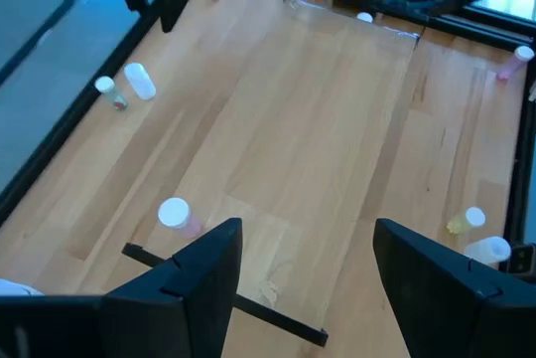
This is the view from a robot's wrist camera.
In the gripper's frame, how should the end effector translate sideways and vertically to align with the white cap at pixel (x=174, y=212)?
Left: 102 mm, down: 65 mm
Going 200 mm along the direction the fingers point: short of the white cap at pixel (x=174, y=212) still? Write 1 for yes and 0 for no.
0
